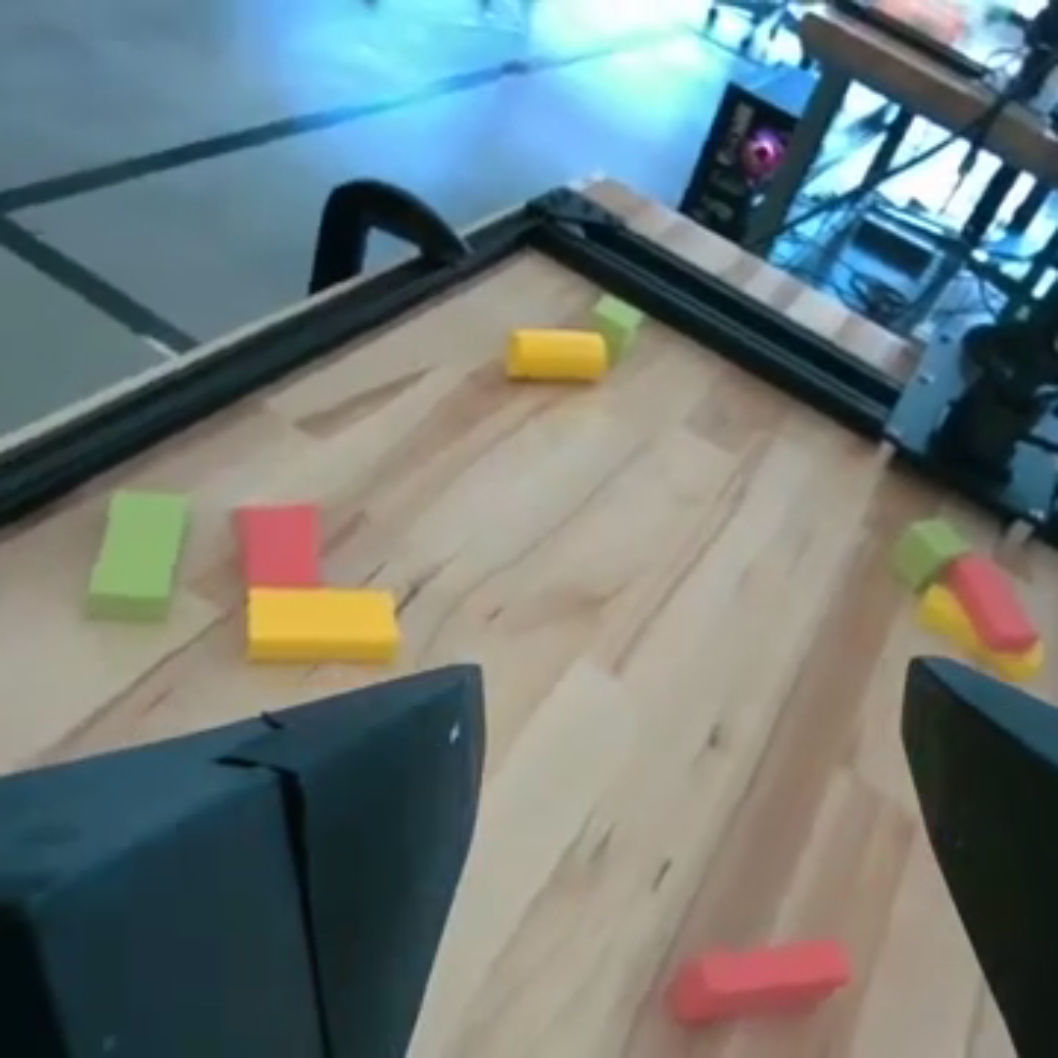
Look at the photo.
> The green block @ (x=145, y=527): which way does the red block @ (x=771, y=980) have to move to get there, right or left?
left
> Hey, in this wrist-cam shot, is the green block @ (x=145, y=527) down or up from the red block @ (x=771, y=980)?
up
> Would the green block @ (x=145, y=527) be narrow enough for fingers opened to 0.015 m?
no
